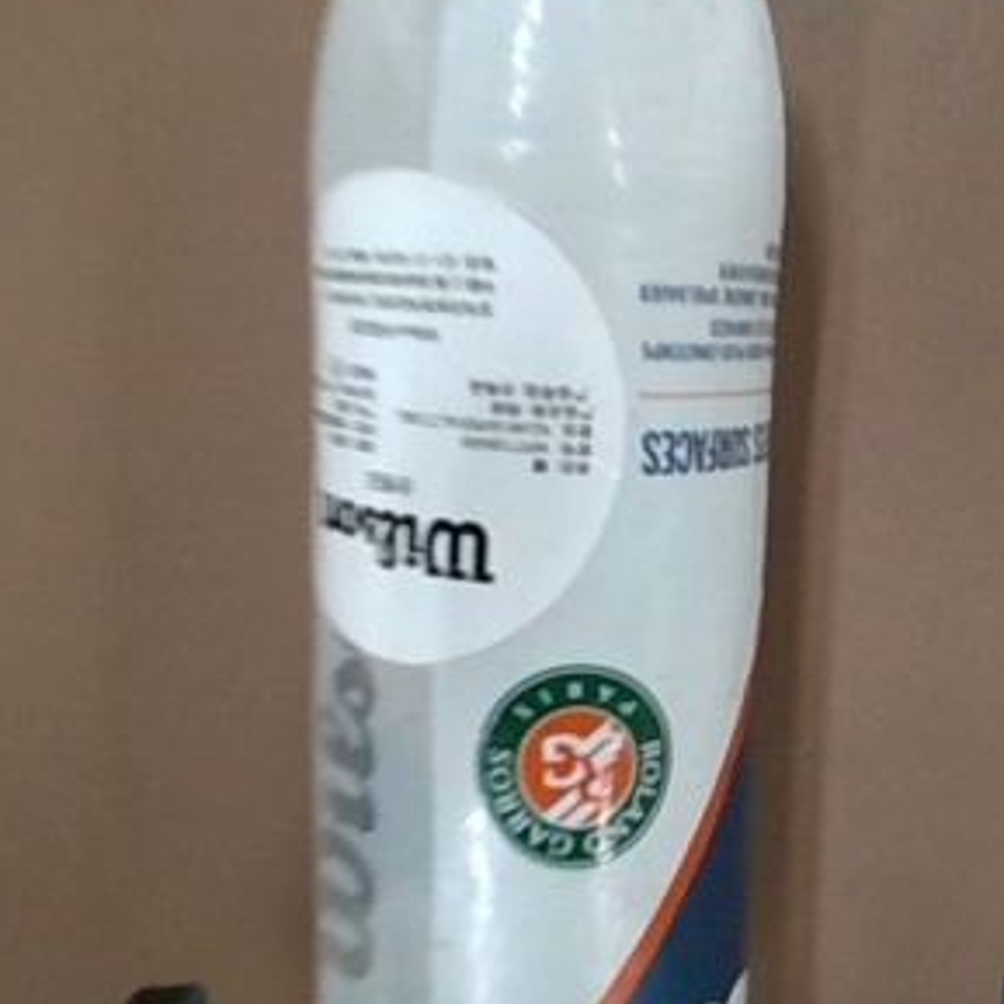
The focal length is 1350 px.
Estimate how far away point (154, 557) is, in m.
0.273
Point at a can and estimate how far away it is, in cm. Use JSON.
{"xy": [543, 140], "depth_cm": 17.8}
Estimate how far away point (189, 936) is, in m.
0.283
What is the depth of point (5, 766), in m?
0.285
